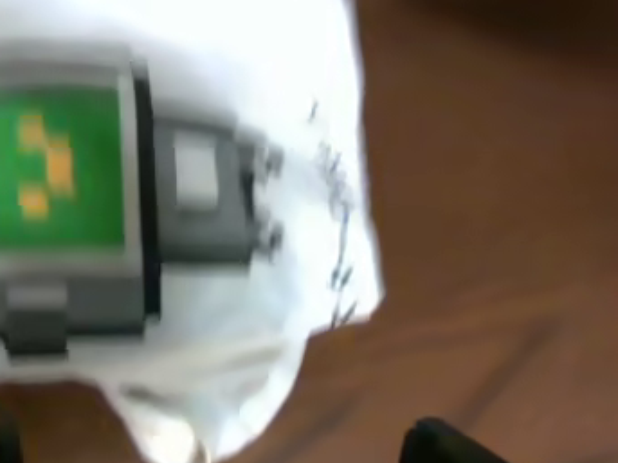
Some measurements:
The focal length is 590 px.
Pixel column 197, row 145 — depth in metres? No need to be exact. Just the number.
0.22

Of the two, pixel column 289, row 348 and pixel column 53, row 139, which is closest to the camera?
pixel column 53, row 139

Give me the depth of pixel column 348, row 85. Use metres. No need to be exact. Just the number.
0.28

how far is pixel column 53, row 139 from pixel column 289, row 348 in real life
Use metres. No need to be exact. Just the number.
0.12

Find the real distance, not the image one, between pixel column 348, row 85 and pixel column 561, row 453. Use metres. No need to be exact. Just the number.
0.19

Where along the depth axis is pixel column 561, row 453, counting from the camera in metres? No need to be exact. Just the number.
0.28

